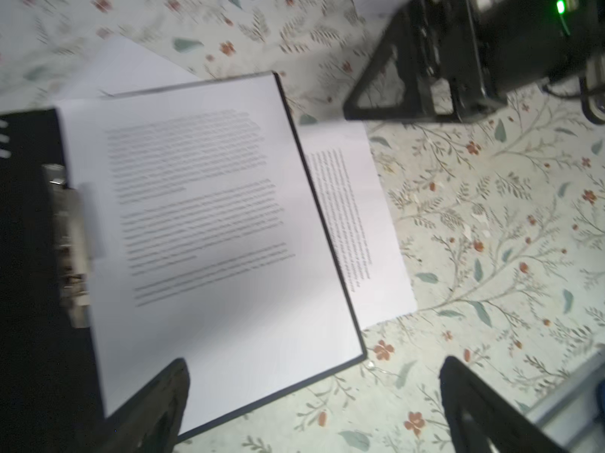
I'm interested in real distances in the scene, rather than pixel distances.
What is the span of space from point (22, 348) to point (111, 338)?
6.3 cm

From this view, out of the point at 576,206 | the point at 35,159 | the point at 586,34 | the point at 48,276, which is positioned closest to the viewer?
the point at 586,34

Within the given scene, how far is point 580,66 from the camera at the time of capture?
0.467 feet

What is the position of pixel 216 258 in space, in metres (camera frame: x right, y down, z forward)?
(-0.080, 0.028, 0.243)

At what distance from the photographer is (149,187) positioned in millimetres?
252

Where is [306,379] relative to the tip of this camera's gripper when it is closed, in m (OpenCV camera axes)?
(0.001, 0.077, 0.134)

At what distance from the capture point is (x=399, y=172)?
288mm

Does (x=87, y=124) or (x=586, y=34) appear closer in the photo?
(x=586, y=34)

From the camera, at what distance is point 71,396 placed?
0.682 ft

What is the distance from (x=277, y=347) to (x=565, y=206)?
37.6cm

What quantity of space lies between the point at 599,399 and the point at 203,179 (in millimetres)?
458

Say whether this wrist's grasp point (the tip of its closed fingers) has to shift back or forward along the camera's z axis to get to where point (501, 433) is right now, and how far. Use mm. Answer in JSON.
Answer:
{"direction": "back", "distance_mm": 31}

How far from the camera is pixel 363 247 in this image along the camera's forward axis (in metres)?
0.262

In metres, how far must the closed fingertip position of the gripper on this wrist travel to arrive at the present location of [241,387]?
0.159

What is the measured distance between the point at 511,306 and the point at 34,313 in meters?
0.447

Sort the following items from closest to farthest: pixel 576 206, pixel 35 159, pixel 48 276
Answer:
pixel 48 276 → pixel 35 159 → pixel 576 206

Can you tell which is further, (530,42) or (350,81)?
(350,81)

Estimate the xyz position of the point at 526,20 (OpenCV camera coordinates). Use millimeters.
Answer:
(133, -114, 145)

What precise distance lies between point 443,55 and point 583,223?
0.998 feet

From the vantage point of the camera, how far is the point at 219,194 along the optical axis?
0.844 ft

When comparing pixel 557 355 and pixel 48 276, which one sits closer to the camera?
pixel 48 276

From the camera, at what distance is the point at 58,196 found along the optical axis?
0.788 ft

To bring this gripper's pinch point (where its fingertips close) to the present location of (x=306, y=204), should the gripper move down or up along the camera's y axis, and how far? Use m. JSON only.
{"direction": "up", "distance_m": 0.072}

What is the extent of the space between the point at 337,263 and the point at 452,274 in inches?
4.98

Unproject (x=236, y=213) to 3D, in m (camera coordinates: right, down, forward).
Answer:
(-0.064, -0.012, 0.255)

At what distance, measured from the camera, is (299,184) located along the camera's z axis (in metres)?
0.269

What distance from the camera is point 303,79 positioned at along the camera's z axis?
0.993 ft
